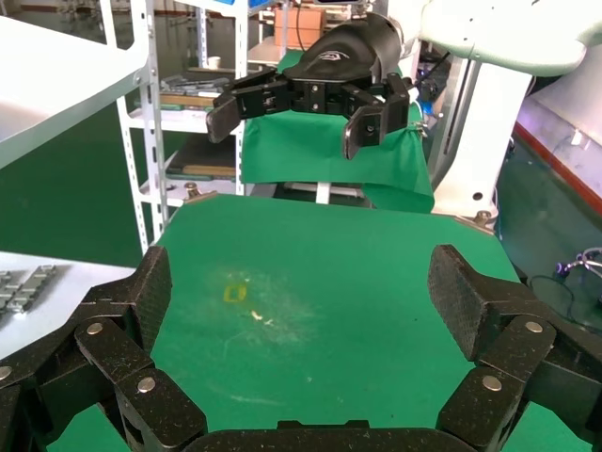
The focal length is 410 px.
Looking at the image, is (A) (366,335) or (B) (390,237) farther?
(B) (390,237)

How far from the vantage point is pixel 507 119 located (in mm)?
1805

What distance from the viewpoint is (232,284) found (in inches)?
23.24

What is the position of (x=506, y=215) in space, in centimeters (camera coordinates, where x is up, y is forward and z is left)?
(6.4, 255.9, -123.3)

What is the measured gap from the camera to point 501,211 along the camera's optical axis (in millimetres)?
2584

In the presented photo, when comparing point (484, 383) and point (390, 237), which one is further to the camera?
point (390, 237)

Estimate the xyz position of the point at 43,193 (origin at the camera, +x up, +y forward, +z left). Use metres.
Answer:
(0.185, 2.209, 1.460)

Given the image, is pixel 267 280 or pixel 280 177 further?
pixel 280 177

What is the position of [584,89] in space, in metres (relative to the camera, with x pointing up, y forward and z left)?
(0.938, 2.969, -1.948)

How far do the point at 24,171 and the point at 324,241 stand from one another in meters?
2.451

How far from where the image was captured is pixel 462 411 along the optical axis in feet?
0.264

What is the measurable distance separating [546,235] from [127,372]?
8.855 ft

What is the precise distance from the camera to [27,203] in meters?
2.114

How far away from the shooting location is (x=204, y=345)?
49.5cm

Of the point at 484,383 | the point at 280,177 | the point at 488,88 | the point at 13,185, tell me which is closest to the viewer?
the point at 484,383

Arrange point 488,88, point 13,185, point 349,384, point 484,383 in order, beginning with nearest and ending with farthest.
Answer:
point 484,383 < point 349,384 < point 488,88 < point 13,185

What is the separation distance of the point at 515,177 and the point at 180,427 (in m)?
3.347

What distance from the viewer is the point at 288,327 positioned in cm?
53.7

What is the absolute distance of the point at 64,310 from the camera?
2.110 ft

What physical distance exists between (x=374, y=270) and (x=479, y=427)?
583 mm

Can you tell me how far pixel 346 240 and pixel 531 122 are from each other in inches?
137.27

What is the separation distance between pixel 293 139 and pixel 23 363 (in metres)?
1.267

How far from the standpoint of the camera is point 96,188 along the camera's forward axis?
229.3cm
